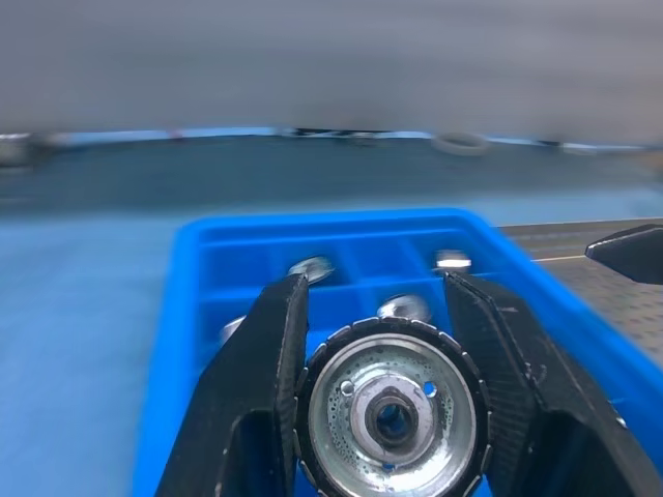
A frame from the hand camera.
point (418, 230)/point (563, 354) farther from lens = point (418, 230)
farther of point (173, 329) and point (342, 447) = point (173, 329)
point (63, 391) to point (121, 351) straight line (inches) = 1.5
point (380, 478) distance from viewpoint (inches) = 2.8
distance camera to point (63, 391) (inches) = 9.0
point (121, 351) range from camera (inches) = 10.1
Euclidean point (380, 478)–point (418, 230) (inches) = 10.5
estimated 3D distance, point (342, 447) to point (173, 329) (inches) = 5.9
